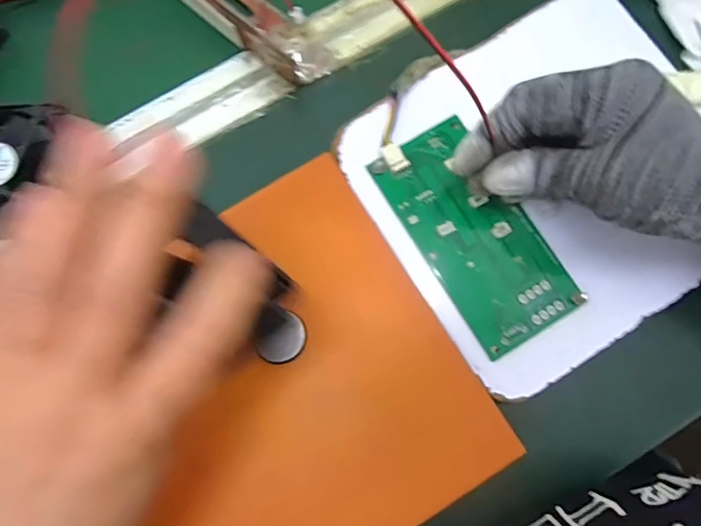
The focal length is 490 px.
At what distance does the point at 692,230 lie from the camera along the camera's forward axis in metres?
0.219

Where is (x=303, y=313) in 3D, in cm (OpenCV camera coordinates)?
(-2.6, 2.8, 27.3)

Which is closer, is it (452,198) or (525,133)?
(525,133)

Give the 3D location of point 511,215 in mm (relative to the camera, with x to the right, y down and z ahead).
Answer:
(94, -28, 286)

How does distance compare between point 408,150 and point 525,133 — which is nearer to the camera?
point 525,133

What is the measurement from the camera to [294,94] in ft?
1.075

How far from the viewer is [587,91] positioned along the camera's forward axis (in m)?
0.214

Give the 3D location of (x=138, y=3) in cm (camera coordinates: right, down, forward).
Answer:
(-16.3, -20.0, 37.6)

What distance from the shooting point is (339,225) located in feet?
0.921

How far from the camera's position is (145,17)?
38.2 centimetres

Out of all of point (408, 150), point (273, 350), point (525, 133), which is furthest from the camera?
point (408, 150)

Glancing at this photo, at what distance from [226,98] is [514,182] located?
195 millimetres

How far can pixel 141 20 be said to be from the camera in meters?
0.381

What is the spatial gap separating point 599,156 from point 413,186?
0.336ft

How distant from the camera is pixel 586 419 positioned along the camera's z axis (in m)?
0.334

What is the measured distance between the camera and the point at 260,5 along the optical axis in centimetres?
33.3

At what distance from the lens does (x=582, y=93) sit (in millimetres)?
215

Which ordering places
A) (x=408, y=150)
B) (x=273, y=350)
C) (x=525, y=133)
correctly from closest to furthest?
(x=525, y=133) < (x=273, y=350) < (x=408, y=150)

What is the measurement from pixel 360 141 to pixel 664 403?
0.258 meters

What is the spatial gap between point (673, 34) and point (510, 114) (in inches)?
7.31

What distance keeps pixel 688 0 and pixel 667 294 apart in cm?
19.7

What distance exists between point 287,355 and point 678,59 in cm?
31.8
